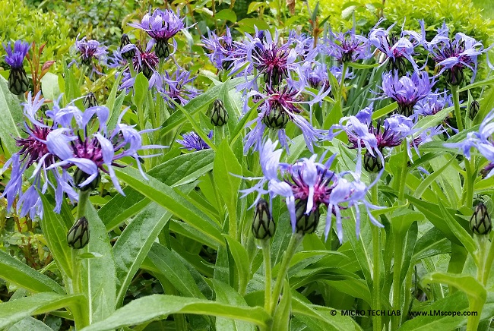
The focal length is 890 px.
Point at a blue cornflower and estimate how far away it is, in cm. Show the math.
Location: (309, 189)
Opposite edges: (245, 178), (382, 225)
Apparent span = √((382 - 245)² + (225 - 178)²) = 145 px
Real span ≈ 7.0 cm
Distance from the camera = focal length · real span / apparent span = 890 · 7.0 / 145 = 43.0 cm
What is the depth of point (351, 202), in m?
0.431
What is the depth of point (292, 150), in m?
0.607
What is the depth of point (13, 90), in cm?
57.0
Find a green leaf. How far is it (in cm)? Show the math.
Location: (99, 270)
Opposite edges: (90, 203), (102, 319)
Apparent span = √((102 - 90)² + (319 - 203)²) = 117 px
Real span ≈ 6.7 cm
Distance from the camera = focal length · real span / apparent span = 890 · 6.7 / 117 = 51.0 cm
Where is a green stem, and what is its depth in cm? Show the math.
Location: (284, 269)
Opposite edges: (273, 326), (296, 233)
Apparent span = √((296 - 273)² + (326 - 233)²) = 96 px
Real span ≈ 4.8 cm
Distance from the camera = focal length · real span / apparent span = 890 · 4.8 / 96 = 44.5 cm
